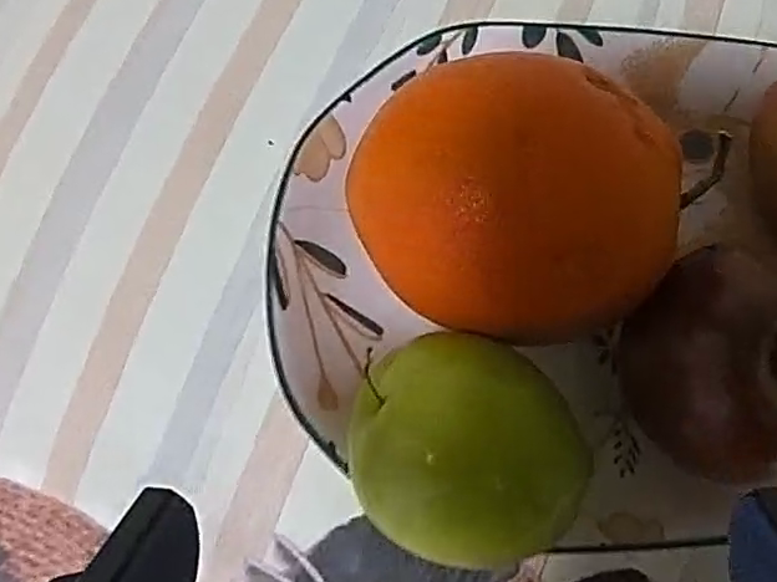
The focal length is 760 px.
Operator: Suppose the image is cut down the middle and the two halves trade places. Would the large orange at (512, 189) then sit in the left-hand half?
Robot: yes
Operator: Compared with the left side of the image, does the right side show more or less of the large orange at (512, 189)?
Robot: more
